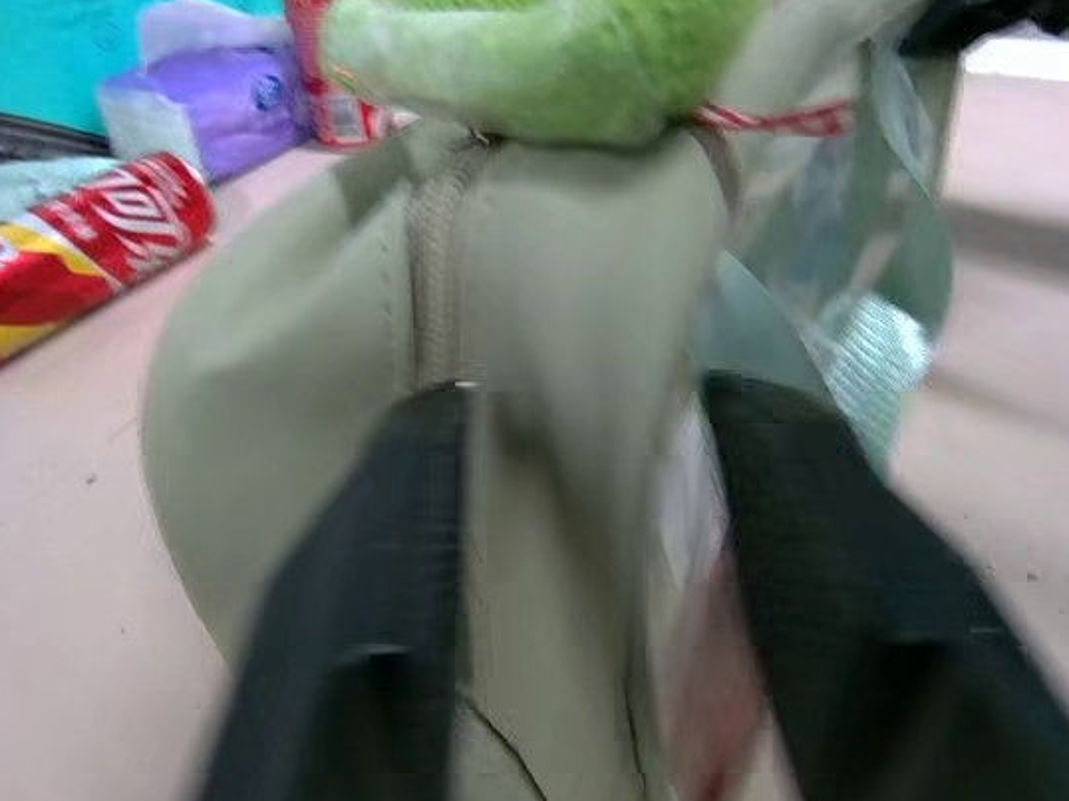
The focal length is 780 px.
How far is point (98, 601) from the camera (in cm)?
24.8
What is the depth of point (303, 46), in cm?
49.1
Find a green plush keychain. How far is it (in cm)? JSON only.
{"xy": [601, 50], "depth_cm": 10.1}
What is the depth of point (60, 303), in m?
0.359
